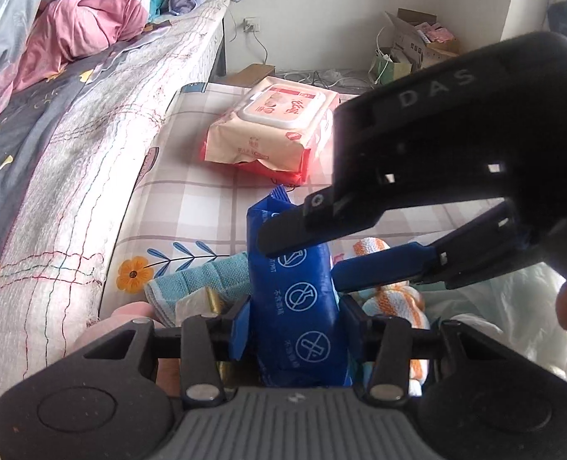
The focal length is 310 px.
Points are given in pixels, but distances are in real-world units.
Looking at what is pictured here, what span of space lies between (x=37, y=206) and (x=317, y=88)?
362mm

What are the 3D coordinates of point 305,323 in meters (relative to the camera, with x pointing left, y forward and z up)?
(-0.009, 0.127, -0.040)

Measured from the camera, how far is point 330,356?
0.121 m

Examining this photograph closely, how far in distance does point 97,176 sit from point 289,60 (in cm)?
170.4

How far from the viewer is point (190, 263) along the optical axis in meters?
0.255

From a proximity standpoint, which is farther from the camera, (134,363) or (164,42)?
(164,42)

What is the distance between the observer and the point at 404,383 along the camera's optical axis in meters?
0.062

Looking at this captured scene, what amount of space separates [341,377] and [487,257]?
81 mm

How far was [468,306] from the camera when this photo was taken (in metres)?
0.155

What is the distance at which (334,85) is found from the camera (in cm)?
154.6

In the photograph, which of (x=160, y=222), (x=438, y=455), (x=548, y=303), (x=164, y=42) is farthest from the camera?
(x=164, y=42)

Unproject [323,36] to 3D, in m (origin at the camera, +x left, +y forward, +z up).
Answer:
(-0.224, 1.537, 1.123)

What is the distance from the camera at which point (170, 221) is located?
0.278 m

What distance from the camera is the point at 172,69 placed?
0.468m

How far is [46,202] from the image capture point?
0.756 feet

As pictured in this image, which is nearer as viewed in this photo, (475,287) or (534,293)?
(534,293)

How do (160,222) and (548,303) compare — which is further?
(160,222)

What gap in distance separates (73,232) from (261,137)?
0.197 meters

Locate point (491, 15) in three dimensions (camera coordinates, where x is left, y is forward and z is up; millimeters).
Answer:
(-1023, 1004, 1080)

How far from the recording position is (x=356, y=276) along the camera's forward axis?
0.508ft

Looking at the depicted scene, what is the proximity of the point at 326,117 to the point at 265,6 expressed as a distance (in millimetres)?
1518

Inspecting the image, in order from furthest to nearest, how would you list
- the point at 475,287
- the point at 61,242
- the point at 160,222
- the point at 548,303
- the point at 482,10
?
the point at 482,10, the point at 160,222, the point at 61,242, the point at 475,287, the point at 548,303

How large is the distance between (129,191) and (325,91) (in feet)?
0.900
